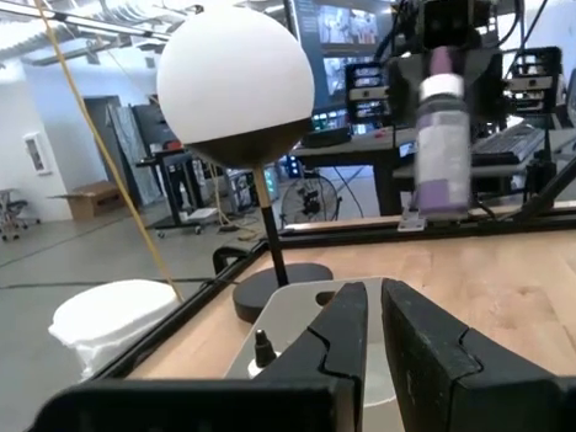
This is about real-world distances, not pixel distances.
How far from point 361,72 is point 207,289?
441 mm

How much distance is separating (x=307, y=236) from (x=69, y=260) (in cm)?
431.1

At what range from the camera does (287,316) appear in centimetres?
40.0

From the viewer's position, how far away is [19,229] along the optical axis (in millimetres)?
6171

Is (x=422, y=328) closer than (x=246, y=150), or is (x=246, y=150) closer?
(x=422, y=328)

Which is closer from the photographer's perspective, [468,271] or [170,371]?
[170,371]

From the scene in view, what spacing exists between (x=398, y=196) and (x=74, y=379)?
192.9 cm

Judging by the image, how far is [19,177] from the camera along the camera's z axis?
605.2 centimetres

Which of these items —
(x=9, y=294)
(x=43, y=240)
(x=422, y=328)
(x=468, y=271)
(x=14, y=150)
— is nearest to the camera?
(x=422, y=328)

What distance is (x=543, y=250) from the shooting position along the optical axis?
57.4 centimetres

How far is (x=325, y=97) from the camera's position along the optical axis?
1.35m

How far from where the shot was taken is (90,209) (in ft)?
19.97

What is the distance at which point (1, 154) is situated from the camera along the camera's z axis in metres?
5.96

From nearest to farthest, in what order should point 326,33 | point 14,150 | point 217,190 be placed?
point 326,33
point 217,190
point 14,150

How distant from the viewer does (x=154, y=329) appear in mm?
563

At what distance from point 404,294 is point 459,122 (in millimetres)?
198

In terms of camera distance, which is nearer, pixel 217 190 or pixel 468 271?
pixel 468 271

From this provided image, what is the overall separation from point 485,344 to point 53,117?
6878 mm

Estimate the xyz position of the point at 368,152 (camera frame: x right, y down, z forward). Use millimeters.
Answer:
(243, -191, 1176)

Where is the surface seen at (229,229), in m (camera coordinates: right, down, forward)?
(-0.615, 0.147, 4.408)

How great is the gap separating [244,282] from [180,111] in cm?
27.8

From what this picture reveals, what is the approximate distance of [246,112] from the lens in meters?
0.46

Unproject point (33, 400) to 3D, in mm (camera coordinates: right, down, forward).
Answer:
(-1206, 884, 2027)
